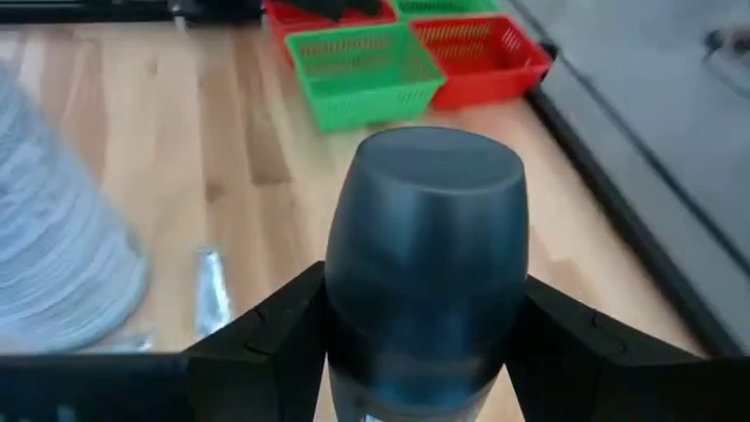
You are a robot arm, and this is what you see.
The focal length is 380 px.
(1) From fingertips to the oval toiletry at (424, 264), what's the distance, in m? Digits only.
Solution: 0.043
